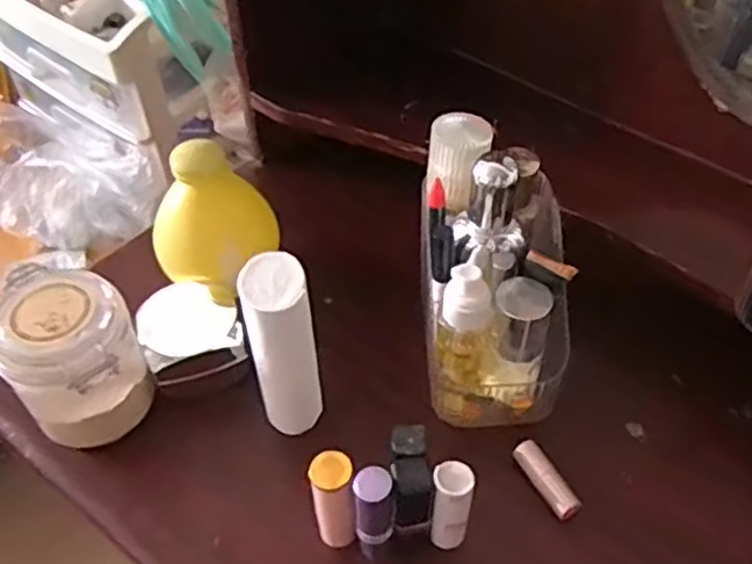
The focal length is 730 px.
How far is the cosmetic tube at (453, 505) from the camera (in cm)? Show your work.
Opposite edges: (454, 460), (450, 550)
Actual size ≈ 5.3 cm
Size in pixels = sqrt((454 - 450)^2 + (550 - 460)^2) = 90 px
Distance = focal length * actual size / size in pixels = 730 * 5.3 / 90 = 43.0 cm
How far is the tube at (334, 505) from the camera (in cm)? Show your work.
Opposite edges: (330, 449), (332, 548)
Actual size ≈ 5.7 cm
Size in pixels = sqrt((332 - 330)^2 + (548 - 449)^2) = 99 px
Distance = focal length * actual size / size in pixels = 730 * 5.7 / 99 = 42.0 cm
